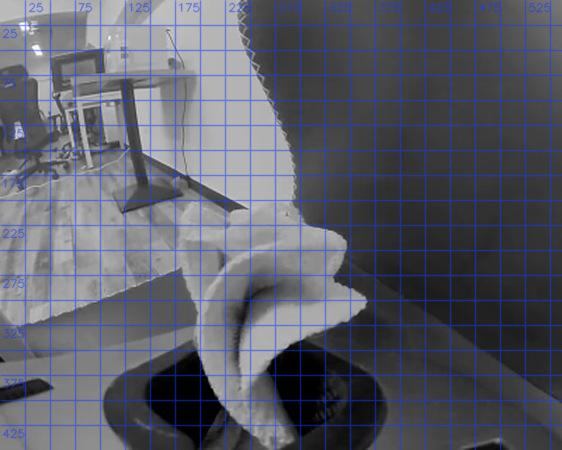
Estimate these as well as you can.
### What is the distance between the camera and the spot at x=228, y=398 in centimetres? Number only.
6.5

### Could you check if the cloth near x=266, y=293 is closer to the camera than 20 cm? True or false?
True.

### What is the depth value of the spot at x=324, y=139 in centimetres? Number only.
16.8

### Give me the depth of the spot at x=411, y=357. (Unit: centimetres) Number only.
11.8

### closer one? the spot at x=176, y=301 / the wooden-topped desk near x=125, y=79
spot at x=176, y=301

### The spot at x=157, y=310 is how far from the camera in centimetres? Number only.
13.0

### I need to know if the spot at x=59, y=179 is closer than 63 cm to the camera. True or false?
False.

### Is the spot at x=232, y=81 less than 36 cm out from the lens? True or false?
False.

